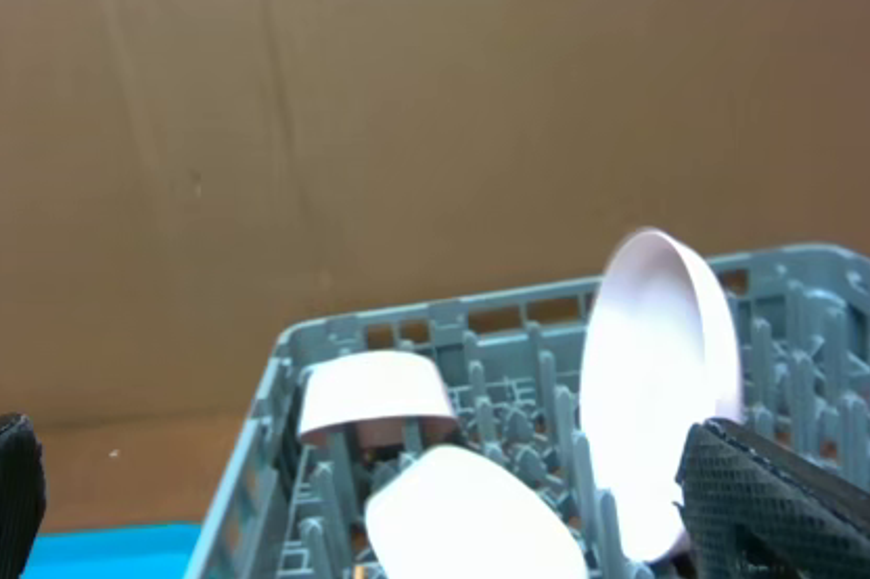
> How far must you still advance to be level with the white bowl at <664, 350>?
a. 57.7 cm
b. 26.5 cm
b
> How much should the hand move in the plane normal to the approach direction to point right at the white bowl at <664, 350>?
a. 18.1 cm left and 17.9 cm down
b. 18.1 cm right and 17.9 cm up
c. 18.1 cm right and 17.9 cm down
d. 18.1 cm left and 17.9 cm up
c
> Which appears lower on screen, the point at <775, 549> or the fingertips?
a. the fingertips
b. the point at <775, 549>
b
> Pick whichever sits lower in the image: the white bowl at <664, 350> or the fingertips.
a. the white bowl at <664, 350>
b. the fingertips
b
